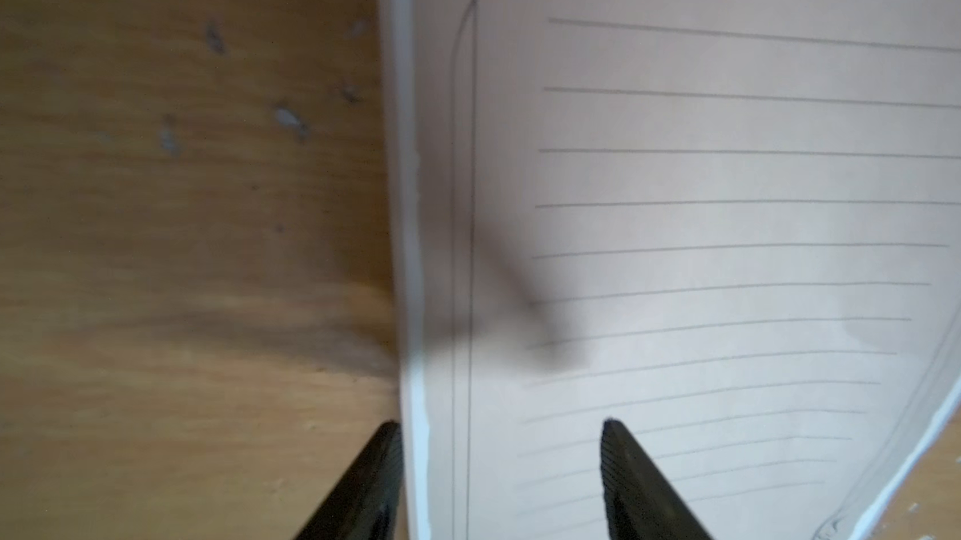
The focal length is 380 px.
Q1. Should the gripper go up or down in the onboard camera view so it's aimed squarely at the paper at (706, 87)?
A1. up

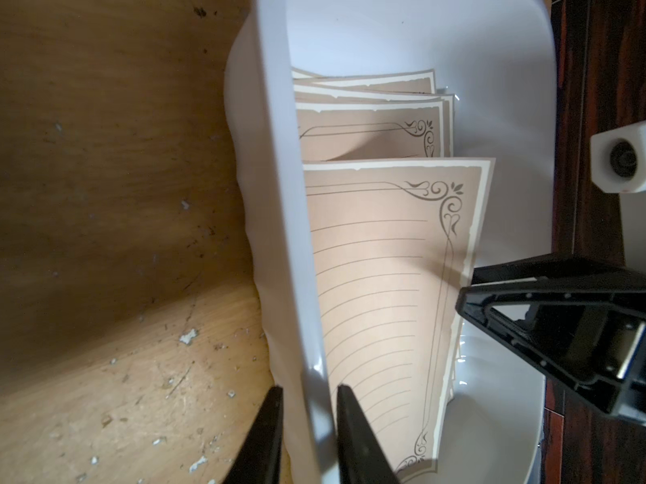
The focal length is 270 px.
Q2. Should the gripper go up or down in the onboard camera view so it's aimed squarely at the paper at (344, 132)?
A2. up

